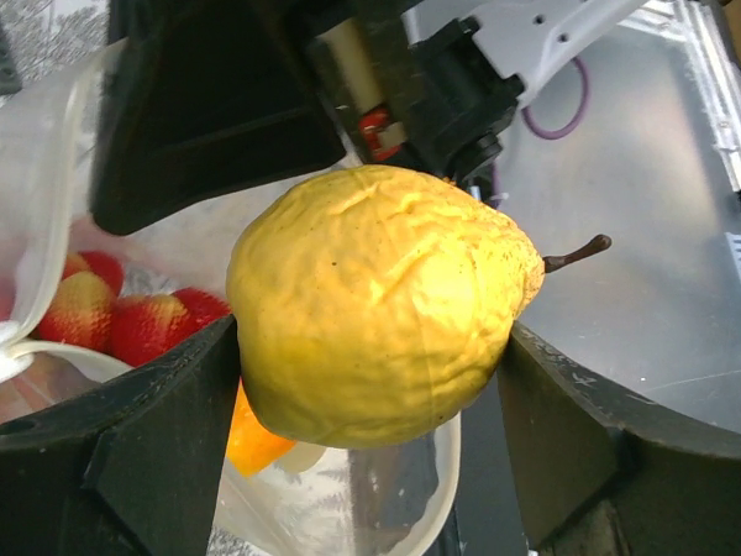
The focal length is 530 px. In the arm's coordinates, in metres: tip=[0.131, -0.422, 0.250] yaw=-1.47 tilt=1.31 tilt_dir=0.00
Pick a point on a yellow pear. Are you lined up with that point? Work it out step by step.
Yellow pear: at (380, 298)
Where the gripper would land if lowered vertically: (367, 331)
Error right in the image: about -0.012 m (measured in the arm's xy plane; from this camera angle, the point appears right of the landing spot)
Error up in the image: about -0.005 m (measured in the arm's xy plane; from this camera angle, the point appears above the landing spot)
Image right, in the arm's axes = (cos(yaw), sin(yaw)) = (cos(-1.47), sin(-1.47)) = (0.101, -0.995)
Image up, in the arm's axes = (-sin(yaw), cos(yaw)) = (0.995, 0.101)
Move = error right * image right + error up * image up = -0.012 * (0.101, -0.995) + (-0.005) * (0.995, 0.101) = (-0.006, 0.011) m
Goal = tip + move = (0.131, -0.422) + (-0.006, 0.011) = (0.125, -0.411) m
Length of the move = sqrt((-0.006)^2 + 0.011^2) = 0.013 m
Lined up (within 0.02 m)? 0.013 < 0.02, so yes
